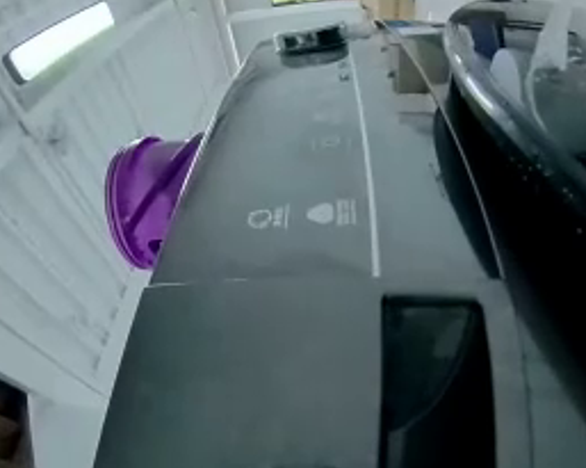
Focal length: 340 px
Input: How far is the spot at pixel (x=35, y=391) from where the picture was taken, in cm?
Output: About 141.9cm.
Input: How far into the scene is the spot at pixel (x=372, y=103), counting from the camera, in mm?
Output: About 210mm.
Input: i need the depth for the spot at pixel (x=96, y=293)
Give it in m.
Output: About 2.435m.
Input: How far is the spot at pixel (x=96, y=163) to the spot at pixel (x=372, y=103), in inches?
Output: About 115.6in.
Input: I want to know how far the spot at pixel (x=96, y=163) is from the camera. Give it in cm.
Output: About 261.7cm.
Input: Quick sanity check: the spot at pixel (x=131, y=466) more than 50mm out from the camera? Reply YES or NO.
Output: YES.
